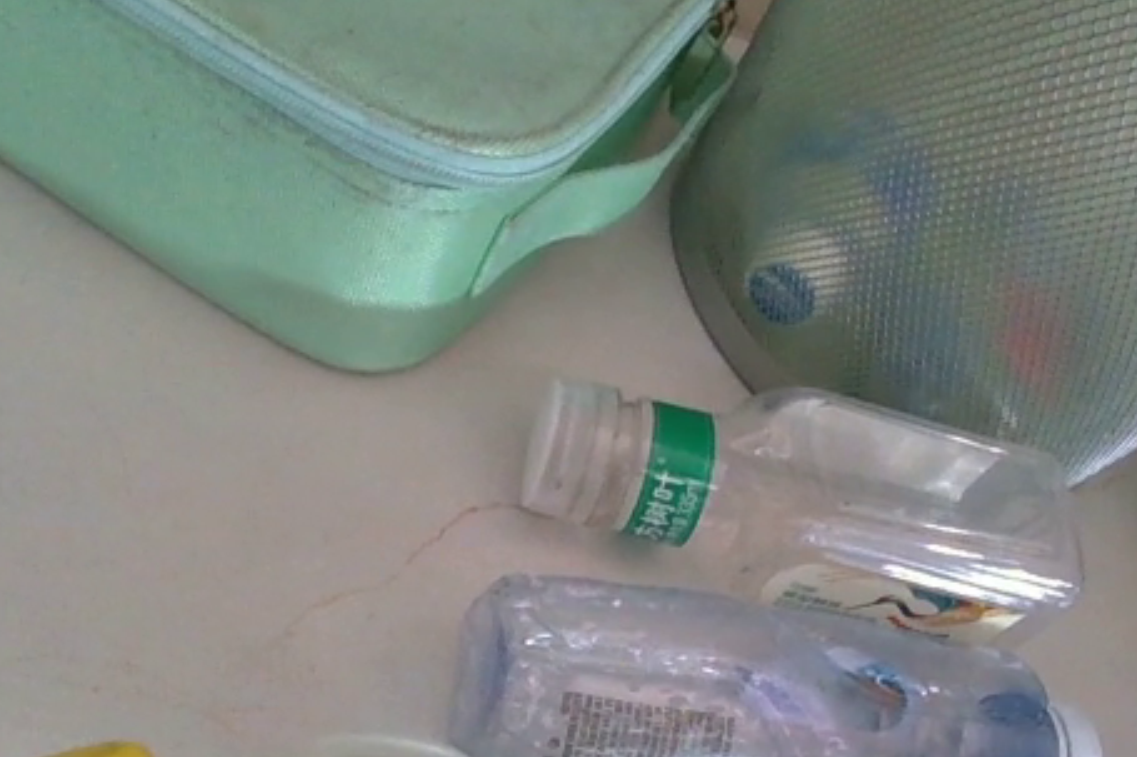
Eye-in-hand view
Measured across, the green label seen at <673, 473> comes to 1.7 centimetres.
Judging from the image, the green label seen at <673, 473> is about 3.9 centimetres long.
